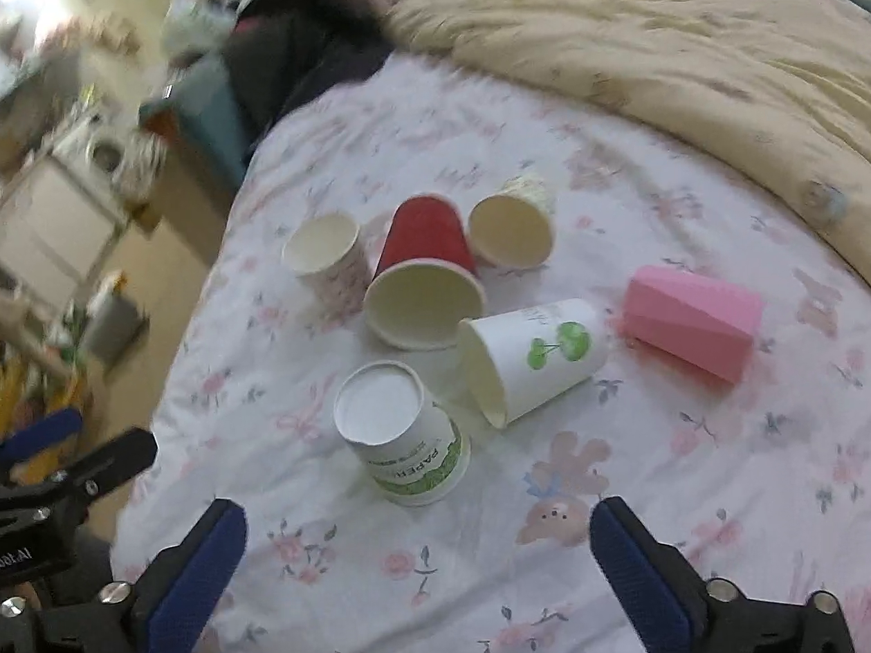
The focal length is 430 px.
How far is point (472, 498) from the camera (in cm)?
26.3
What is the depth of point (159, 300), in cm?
144.2
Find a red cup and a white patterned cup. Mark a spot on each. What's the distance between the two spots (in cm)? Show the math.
Red cup: at (425, 285), depth ≈ 28.9 cm
White patterned cup: at (324, 254), depth ≈ 32.5 cm
Offset across the image ≈ 8.7 cm
Depth offset = 32.5 - 28.9 = 3.6 cm
Straight-line distance = sqrt(offset across the image^2 + depth offset^2) = sqrt(8.7^2 + 3.6^2) = 9.4 cm
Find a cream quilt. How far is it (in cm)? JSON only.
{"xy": [593, 41], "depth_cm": 39.0}
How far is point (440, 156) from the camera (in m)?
0.468
